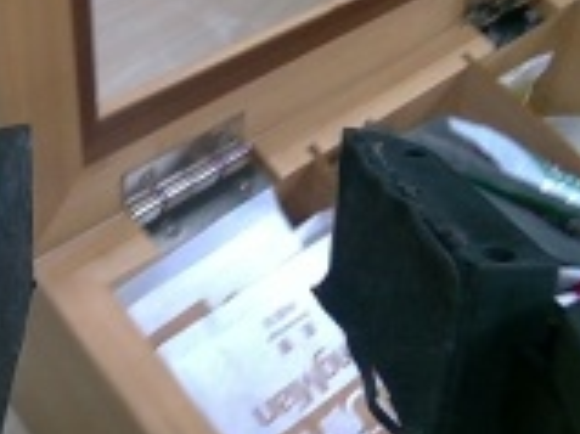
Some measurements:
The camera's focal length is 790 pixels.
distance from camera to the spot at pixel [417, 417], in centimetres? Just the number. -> 9.0
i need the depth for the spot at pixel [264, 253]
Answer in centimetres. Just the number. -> 19.1
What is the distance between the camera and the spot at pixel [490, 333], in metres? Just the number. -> 0.082
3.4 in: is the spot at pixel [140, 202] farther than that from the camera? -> Yes
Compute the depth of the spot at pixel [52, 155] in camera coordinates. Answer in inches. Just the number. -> 6.0
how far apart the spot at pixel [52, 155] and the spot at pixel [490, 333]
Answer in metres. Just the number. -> 0.098
